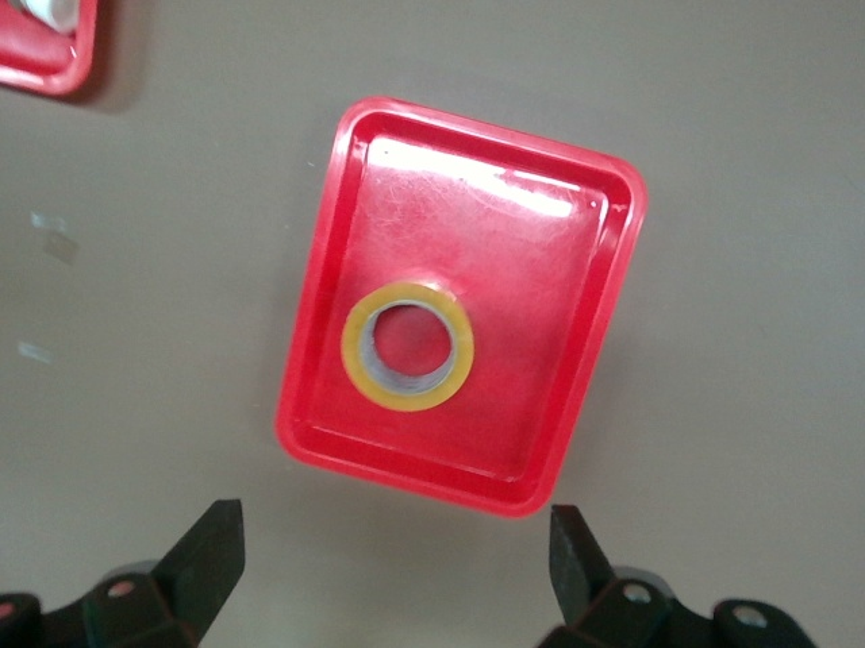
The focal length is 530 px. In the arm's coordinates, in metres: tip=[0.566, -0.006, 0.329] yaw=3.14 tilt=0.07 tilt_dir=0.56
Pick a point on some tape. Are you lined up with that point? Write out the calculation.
Tape: pixel (400, 392)
Spot straight below the gripper: (441, 335)
Gap right in the image ≈ -0.037 m
Gap up in the image ≈ -0.046 m
Image right, in the arm's axes = (cos(yaw), sin(yaw)) = (cos(3.14), sin(3.14)) = (-1.000, 0.002)
Image up, in the arm's axes = (-sin(yaw), cos(yaw)) = (-0.002, -1.000)
Move = gap right × image right + gap up × image up = -0.037 × (-1.000, 0.002) + (-0.046) × (-0.002, -1.000) = (0.037, 0.046) m
Target = tip + move = (0.566, -0.006) + (0.037, 0.046) = (0.603, 0.040) m
Length of the move = √(0.037² + 0.046²) = 0.059 m
Lined up (within 0.02 m)? 0.059 ≥ 0.02, so no
